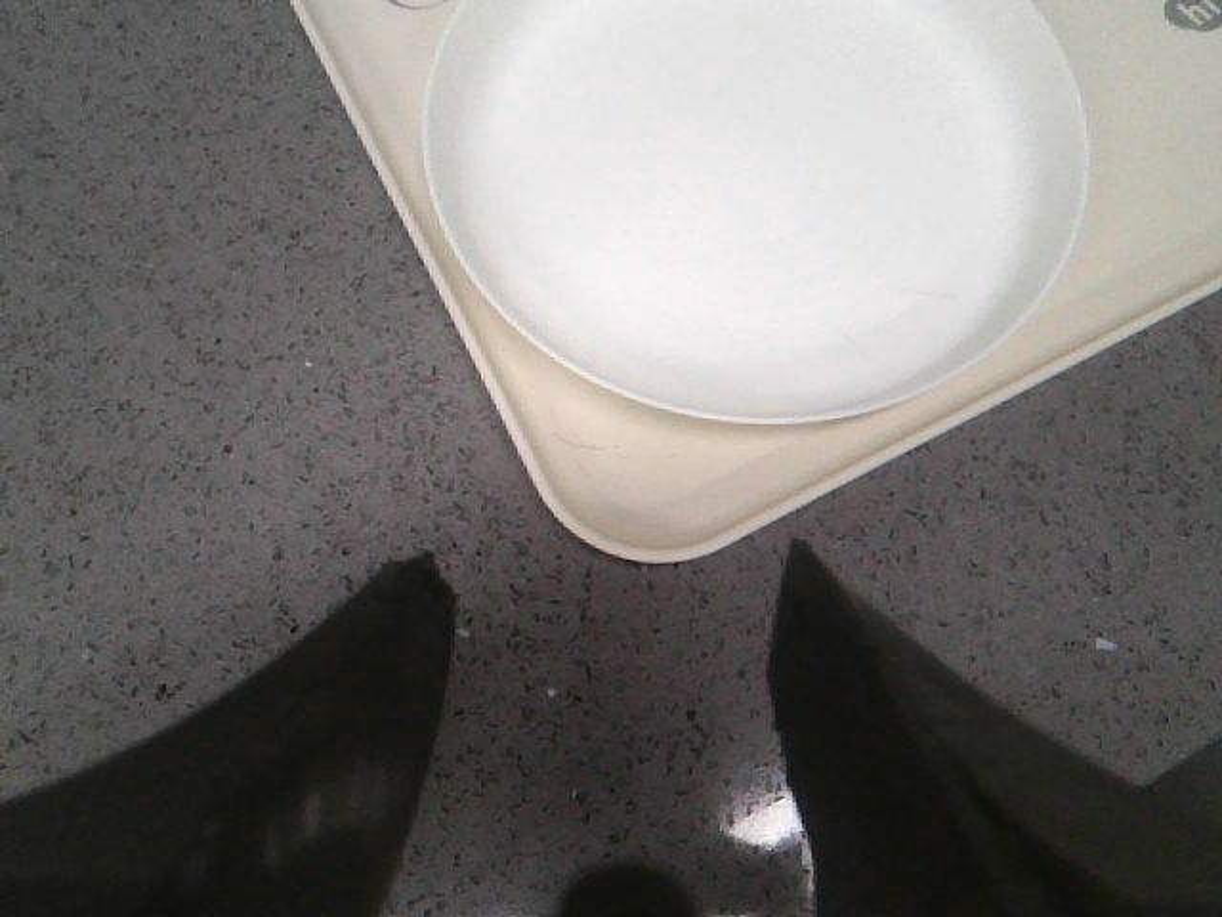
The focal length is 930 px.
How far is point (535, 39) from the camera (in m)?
0.29
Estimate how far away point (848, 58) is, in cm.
29.4
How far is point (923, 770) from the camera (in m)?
0.08
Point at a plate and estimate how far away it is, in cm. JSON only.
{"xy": [783, 211], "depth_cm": 27.4}
